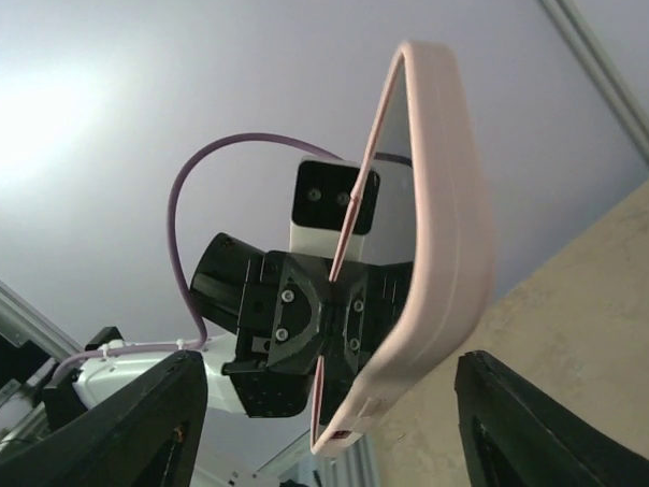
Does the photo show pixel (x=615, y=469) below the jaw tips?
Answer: yes
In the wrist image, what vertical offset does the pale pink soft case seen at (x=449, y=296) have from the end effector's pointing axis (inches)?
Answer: up 1.4 inches
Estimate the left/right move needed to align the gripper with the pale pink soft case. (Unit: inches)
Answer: right 0.7 inches
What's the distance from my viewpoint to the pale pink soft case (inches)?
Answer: 2.4 inches
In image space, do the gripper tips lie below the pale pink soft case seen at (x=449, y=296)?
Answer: yes
